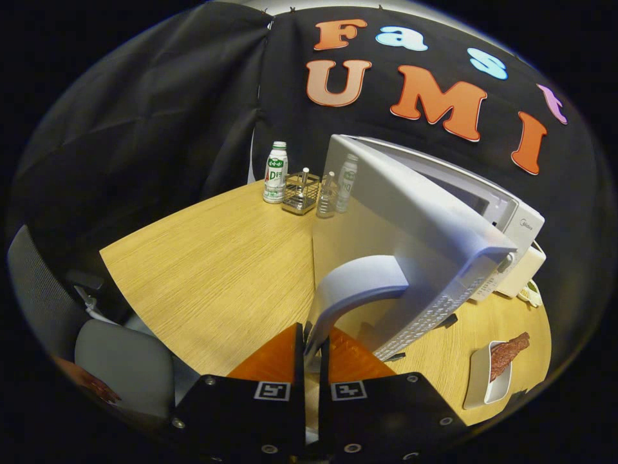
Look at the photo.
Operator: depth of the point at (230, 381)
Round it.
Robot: I'd estimate 6cm.
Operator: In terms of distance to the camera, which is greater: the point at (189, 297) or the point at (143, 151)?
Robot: Probably the point at (143, 151).
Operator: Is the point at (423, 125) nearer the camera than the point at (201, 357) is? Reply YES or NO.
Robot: NO
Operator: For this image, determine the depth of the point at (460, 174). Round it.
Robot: That's 28cm.
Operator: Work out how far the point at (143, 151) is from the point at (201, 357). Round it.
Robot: 70cm or so.
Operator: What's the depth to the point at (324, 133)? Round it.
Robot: About 83cm from the camera.
